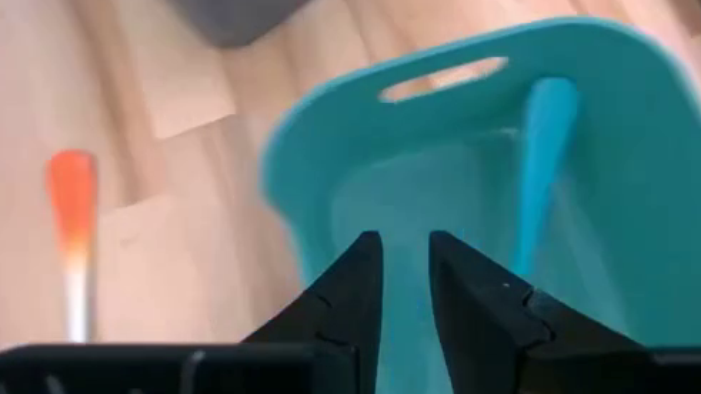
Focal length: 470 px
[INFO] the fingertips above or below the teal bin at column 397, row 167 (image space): below
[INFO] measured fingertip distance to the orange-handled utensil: 7.4 inches
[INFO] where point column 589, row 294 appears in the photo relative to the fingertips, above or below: below
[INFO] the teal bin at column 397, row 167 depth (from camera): 8.7 inches
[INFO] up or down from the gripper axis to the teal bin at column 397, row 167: down
